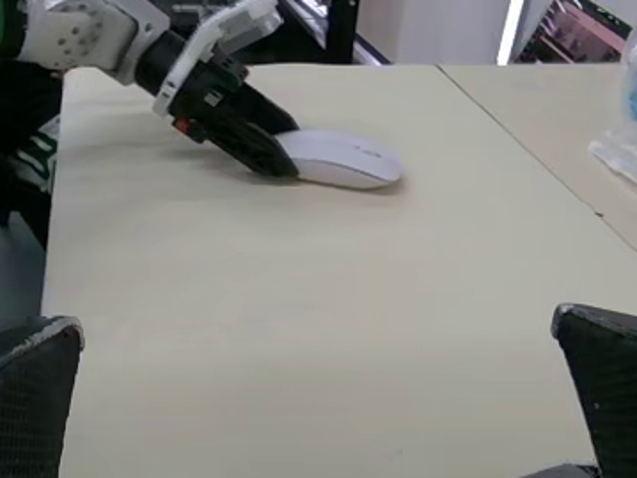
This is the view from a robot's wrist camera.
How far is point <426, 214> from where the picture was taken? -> 496 millimetres.
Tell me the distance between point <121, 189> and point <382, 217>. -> 177 millimetres.
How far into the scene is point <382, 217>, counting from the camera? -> 483 millimetres.
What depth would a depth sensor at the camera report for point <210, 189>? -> 483 millimetres.
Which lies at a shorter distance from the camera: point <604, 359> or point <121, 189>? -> Point <604, 359>.
